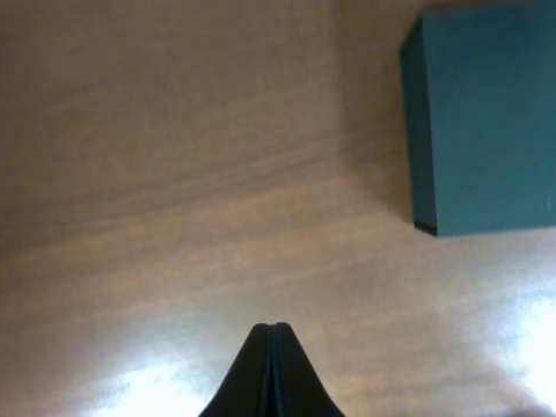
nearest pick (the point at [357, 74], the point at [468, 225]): point at [468, 225]
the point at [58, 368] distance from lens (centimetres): 45
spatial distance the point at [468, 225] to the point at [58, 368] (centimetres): 48
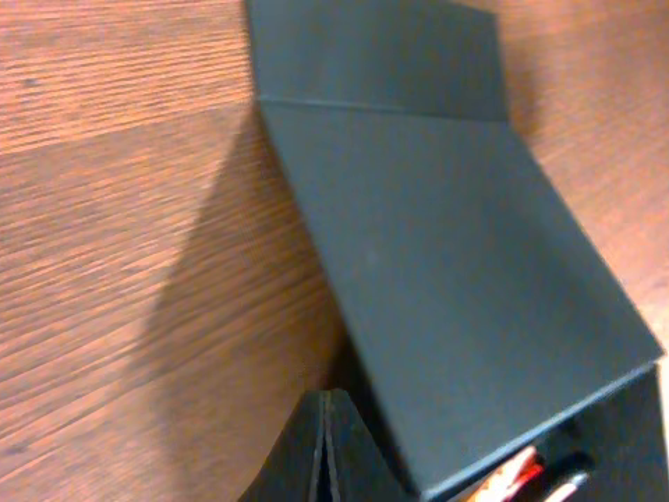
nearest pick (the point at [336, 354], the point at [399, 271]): point at [399, 271]
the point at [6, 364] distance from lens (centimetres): 16
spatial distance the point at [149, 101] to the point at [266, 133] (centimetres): 5
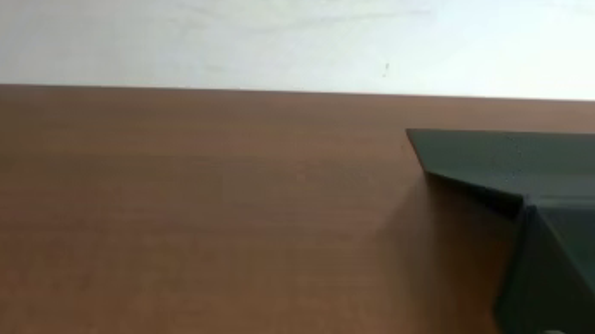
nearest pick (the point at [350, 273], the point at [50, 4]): point at [350, 273]
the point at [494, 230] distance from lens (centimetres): 43
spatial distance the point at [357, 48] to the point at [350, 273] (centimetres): 31
